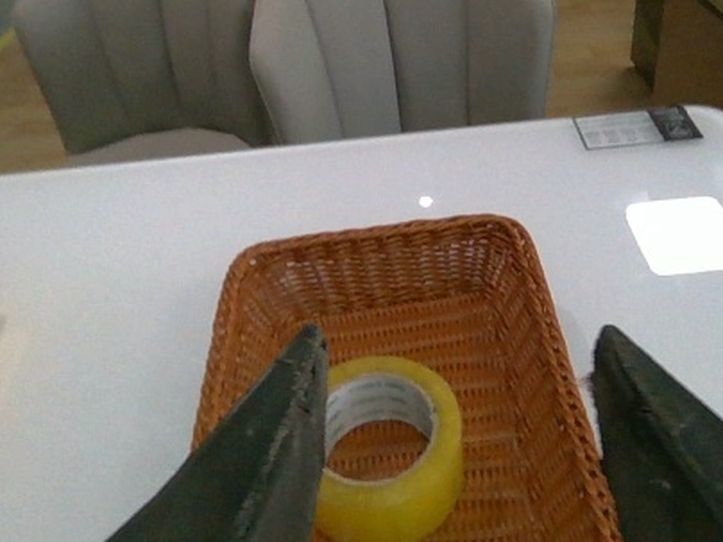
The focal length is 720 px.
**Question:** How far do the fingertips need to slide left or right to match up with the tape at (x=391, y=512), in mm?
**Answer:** Taken left-right from the claw, the tape at (x=391, y=512) is located 14mm left.

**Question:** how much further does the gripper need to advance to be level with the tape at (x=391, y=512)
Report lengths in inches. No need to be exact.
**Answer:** The remaining forward travel before the fingers are even with the tape at (x=391, y=512) is 7in.

